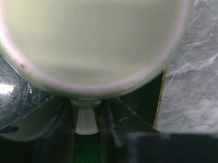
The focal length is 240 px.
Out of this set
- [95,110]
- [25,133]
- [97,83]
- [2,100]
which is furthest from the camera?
[2,100]

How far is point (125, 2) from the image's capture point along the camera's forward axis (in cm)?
8.4

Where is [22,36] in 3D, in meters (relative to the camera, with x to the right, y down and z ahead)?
(-0.030, -0.016, 0.082)

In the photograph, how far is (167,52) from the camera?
9.3 cm

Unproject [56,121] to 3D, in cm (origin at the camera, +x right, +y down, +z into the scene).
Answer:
(-1.8, 1.4, 8.5)

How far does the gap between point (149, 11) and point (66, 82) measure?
4.0 centimetres

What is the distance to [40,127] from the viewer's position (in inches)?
3.09

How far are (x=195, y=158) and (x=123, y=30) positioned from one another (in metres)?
0.061

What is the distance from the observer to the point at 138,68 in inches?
3.65

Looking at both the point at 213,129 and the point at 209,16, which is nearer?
the point at 209,16

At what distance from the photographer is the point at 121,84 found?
9.4 centimetres

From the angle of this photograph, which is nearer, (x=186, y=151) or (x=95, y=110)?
(x=186, y=151)

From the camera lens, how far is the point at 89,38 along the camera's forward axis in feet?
0.282

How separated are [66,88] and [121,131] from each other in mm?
28

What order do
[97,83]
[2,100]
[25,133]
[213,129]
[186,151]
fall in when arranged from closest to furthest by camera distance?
[186,151], [25,133], [97,83], [2,100], [213,129]

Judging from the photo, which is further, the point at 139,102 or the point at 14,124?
the point at 139,102

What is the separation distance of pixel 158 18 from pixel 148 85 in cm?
10.6

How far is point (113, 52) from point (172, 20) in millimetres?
25

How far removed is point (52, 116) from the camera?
90 millimetres

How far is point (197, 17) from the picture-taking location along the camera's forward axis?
193mm

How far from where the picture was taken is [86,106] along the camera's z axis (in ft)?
0.381

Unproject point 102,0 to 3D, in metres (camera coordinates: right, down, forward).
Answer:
(-0.002, -0.028, 0.082)

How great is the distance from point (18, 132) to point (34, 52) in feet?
0.093
